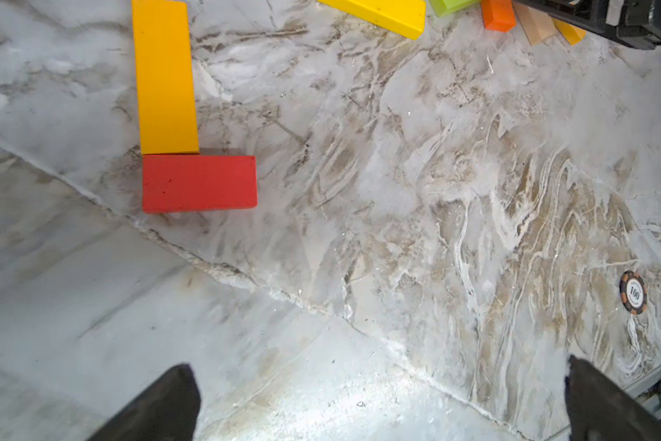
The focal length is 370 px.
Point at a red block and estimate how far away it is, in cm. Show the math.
Location: (185, 181)
Opposite edges: (199, 155), (199, 210)
Span in pixels = 210 - 155 = 55 px
True span ~ 3.0 cm
Depth = focal length * true span / span in pixels = 370 * 3.0 / 55 = 20.2 cm
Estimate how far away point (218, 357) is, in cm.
21.6
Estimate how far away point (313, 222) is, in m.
0.256
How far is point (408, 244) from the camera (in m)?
0.284
